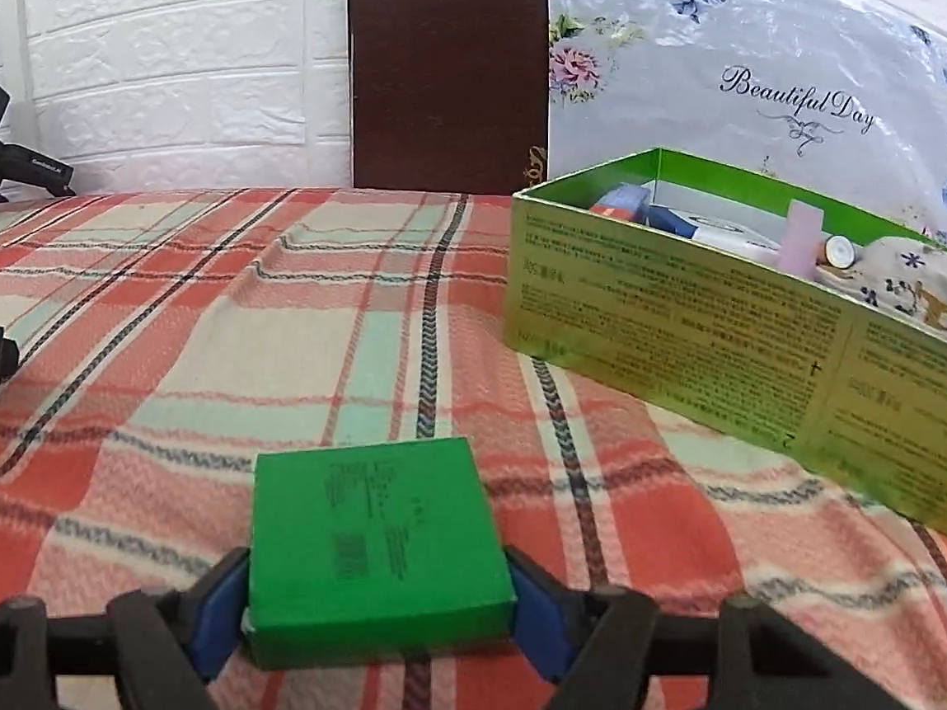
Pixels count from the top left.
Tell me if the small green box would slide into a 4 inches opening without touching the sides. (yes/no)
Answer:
Yes.
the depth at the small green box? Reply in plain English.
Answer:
5.1 inches, roughly.
